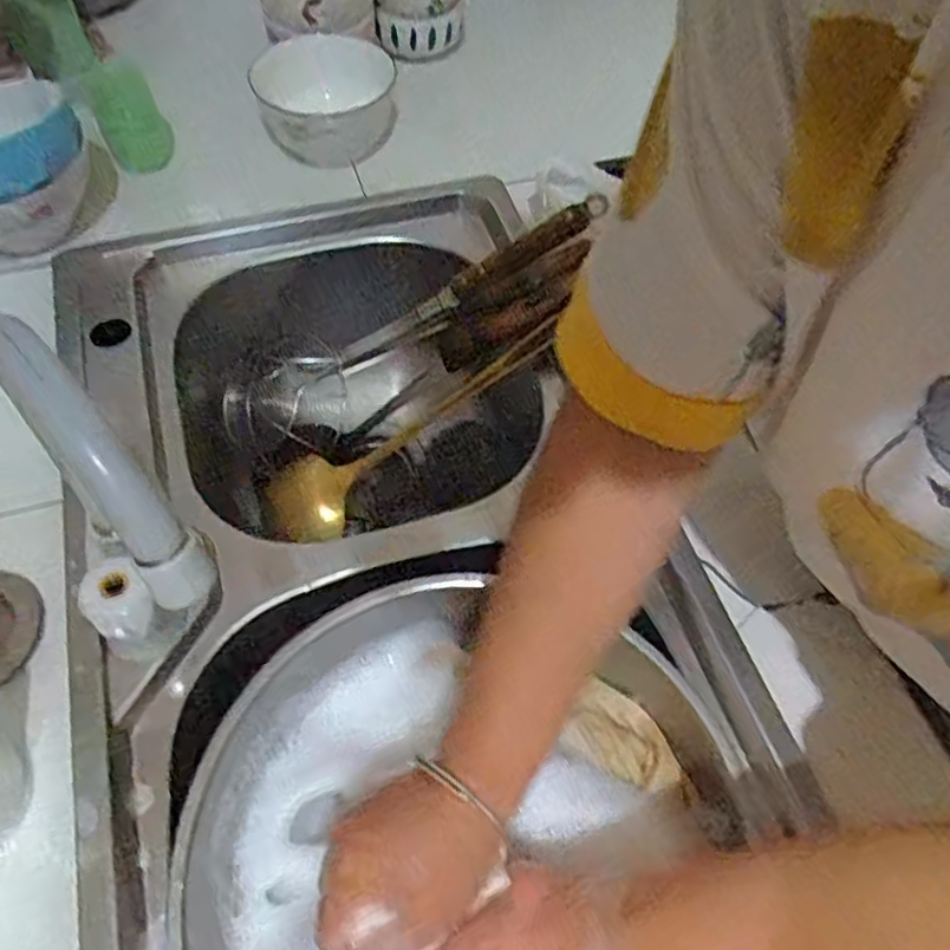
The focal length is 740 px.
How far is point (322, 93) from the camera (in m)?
0.664
